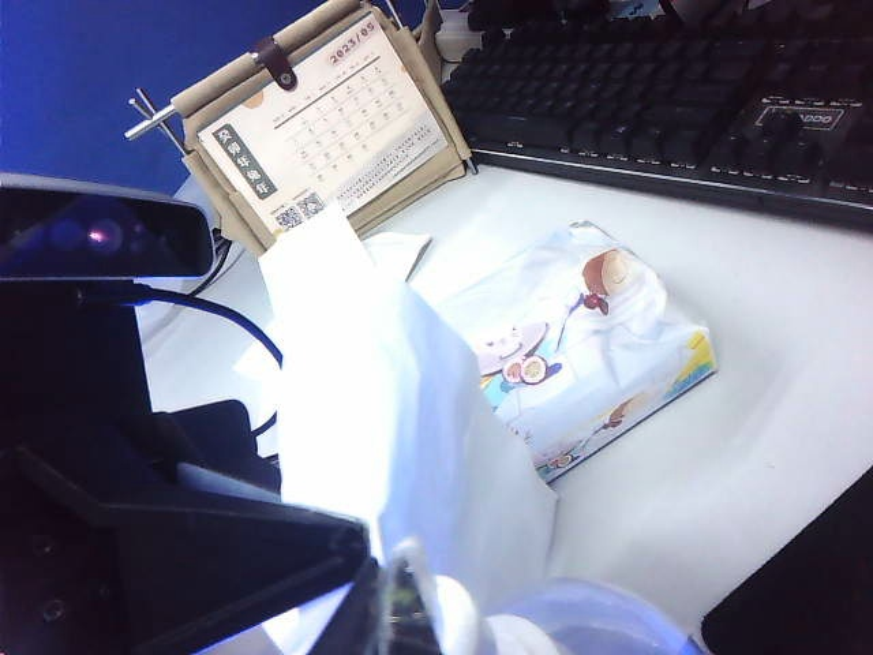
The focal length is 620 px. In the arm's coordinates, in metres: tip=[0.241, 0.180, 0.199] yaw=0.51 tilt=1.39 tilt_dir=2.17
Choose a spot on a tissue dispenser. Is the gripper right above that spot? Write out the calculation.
Tissue dispenser: pixel (587, 341)
Spot straight below the gripper: below the image
Gap right in the image ~ 0.023 m
Gap up in the image ~ 0.150 m
Image right, in the arm's axes = (cos(yaw), sin(yaw)) = (cos(0.51), sin(0.51)) = (0.873, 0.488)
Image up, in the arm's axes = (-sin(yaw), cos(yaw)) = (-0.488, 0.873)
Move = gap right * image right + gap up * image up = 0.023 * (0.873, 0.488) + 0.150 * (-0.488, 0.873) = (-0.053, 0.142) m
Target = tip + move = (0.241, 0.180) + (-0.053, 0.142) = (0.188, 0.322) m
Distance to move = sqrt((-0.053)**2 + 0.142**2) = 0.152 m
Lined up (within 0.02 m)? 0.152 >= 0.02, so no
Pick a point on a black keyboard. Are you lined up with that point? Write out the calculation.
Black keyboard: pixel (656, 81)
Spot straight below the gripper: below the image
Gap right in the image ~ 0.099 m
Gap up in the image ~ 0.366 m
Image right, in the arm's axes = (cos(yaw), sin(yaw)) = (cos(0.51), sin(0.51)) = (0.873, 0.488)
Image up, in the arm's axes = (-sin(yaw), cos(yaw)) = (-0.488, 0.873)
Move = gap right * image right + gap up * image up = 0.099 * (0.873, 0.488) + 0.366 * (-0.488, 0.873) = (-0.092, 0.368) m
Target = tip + move = (0.241, 0.180) + (-0.092, 0.368) = (0.149, 0.548) m
Distance to move = sqrt((-0.092)**2 + 0.368**2) = 0.379 m
Lined up (within 0.02 m)? 0.379 >= 0.02, so no
